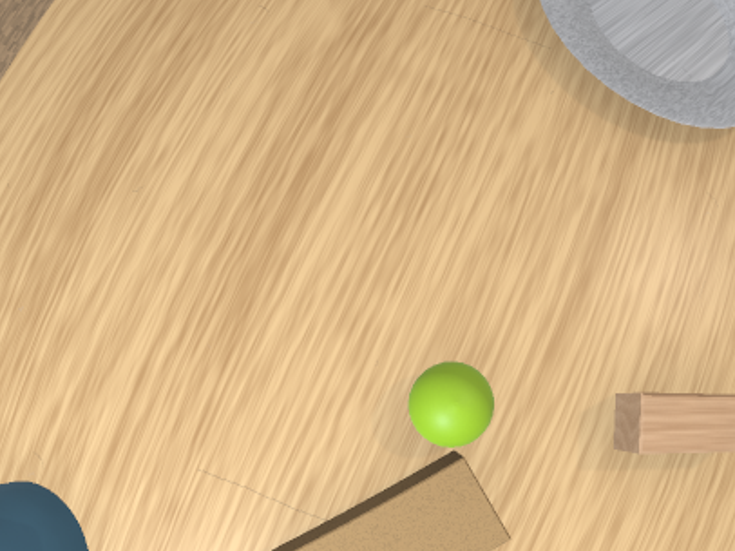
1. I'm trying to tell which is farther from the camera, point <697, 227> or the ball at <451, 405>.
Point <697, 227>
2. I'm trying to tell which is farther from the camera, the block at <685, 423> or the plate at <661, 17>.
The plate
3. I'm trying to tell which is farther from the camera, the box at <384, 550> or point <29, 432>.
Point <29, 432>
